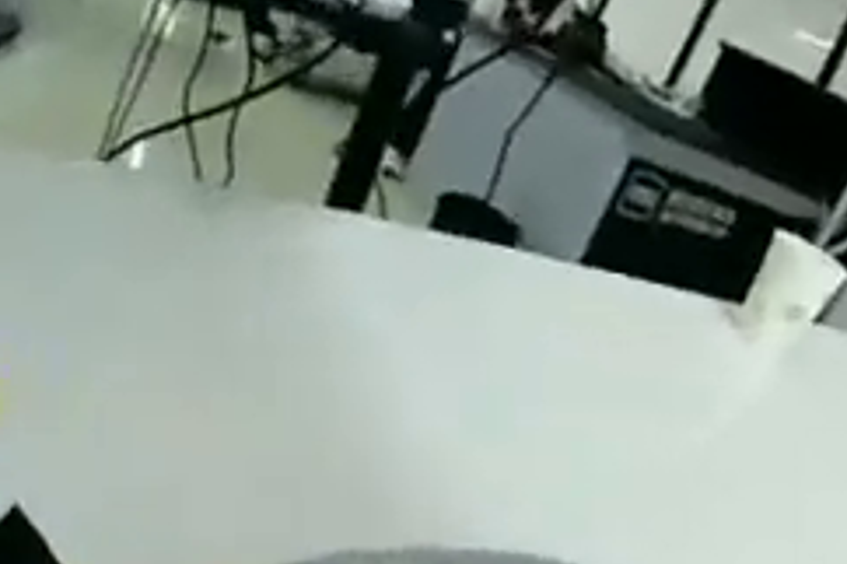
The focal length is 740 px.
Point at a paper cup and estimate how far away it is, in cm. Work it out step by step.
Pixel: (796, 274)
Edges: (775, 332), (814, 245)
Size in the image = sqrt((814 - 775)^2 + (332 - 245)^2) = 95 px
Actual size: about 7.6 cm
Distance from the camera = focal length * actual size / size in the image = 740 * 7.6 / 95 = 59.2 cm
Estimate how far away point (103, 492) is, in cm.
18.1
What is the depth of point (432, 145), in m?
2.837
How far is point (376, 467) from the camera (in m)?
0.247
